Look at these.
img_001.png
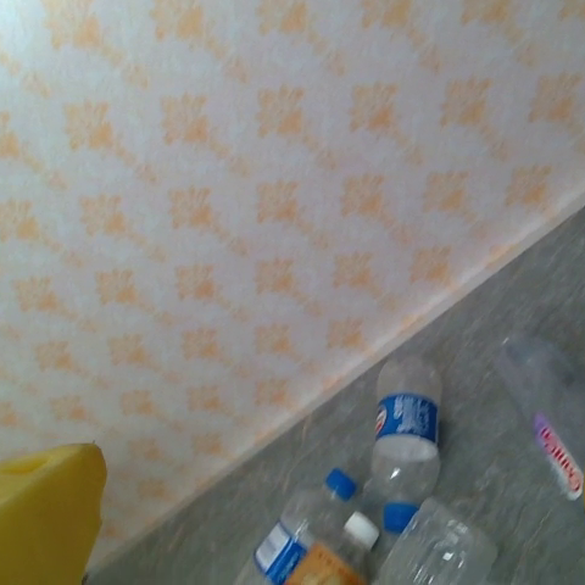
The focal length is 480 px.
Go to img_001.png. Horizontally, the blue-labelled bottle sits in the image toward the right.
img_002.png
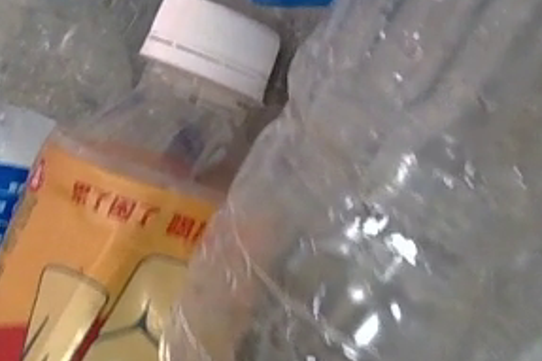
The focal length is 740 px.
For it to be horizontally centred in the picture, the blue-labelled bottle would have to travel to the right.
